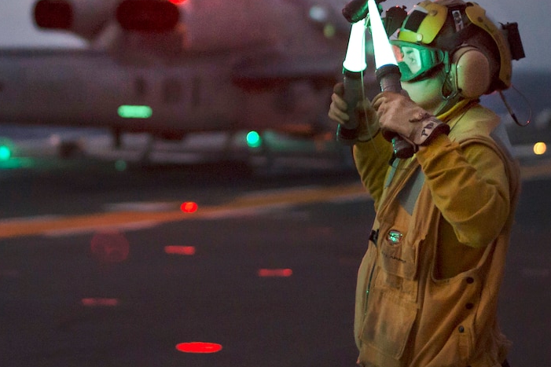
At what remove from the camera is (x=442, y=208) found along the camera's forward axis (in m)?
3.19

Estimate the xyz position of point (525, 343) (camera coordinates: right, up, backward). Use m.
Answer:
(1.74, -1.12, -8.30)

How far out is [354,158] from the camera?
388cm

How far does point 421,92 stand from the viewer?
352 centimetres

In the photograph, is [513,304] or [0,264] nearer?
[513,304]

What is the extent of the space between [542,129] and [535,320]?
103 ft

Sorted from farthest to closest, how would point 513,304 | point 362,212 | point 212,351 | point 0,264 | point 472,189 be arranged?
point 362,212 > point 0,264 > point 513,304 > point 212,351 > point 472,189

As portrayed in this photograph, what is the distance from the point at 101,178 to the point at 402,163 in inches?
690

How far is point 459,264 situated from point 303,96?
19.0 metres

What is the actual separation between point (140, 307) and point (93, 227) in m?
5.07

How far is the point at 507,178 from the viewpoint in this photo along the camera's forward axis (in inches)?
131

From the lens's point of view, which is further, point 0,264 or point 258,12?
point 258,12

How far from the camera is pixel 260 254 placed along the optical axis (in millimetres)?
12507

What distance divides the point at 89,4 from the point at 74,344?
14.2 meters

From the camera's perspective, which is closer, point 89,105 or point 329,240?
point 329,240

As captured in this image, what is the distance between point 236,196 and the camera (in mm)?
18111

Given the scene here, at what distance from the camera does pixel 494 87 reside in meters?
3.55

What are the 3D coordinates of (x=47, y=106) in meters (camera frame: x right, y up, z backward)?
(-3.84, 1.30, -20.09)

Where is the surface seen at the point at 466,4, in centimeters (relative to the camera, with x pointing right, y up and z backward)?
(57, 54, -356)

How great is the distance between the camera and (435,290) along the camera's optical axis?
3342 mm

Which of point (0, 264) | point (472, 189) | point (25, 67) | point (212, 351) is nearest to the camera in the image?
point (472, 189)

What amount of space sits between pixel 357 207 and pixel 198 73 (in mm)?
5389

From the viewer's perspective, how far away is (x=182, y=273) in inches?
441
